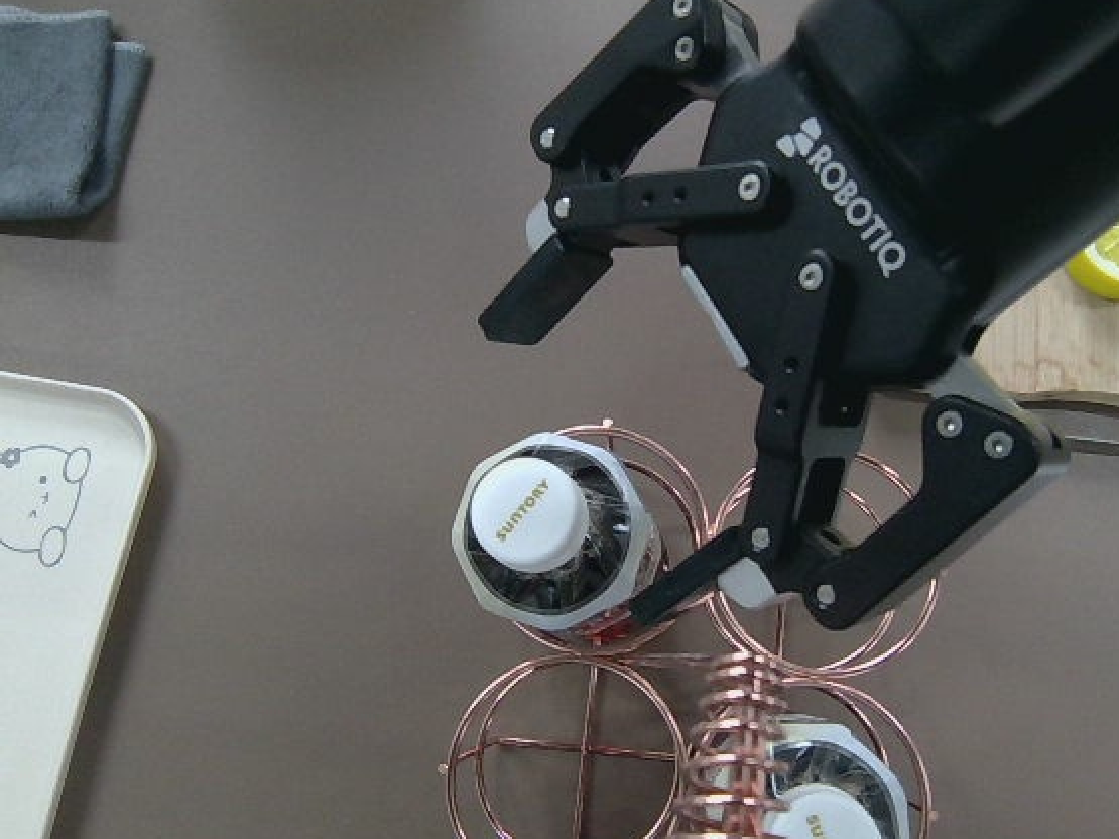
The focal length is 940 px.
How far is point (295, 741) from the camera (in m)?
0.441
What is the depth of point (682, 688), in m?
0.452
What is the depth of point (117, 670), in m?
0.445
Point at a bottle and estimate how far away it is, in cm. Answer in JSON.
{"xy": [557, 545], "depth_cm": 25.0}
